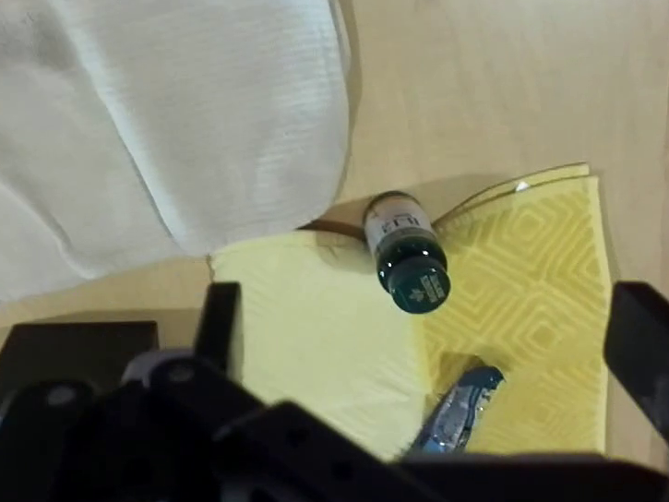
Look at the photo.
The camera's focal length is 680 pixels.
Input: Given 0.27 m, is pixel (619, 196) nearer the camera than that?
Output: no
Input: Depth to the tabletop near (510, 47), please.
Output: 0.491 m
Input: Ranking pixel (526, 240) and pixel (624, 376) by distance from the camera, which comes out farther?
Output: pixel (526, 240)
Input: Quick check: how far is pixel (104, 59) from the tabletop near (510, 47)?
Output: 0.285 m
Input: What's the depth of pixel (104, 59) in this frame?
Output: 0.451 m
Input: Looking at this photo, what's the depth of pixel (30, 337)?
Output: 0.548 m
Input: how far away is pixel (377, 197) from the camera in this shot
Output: 0.538 m
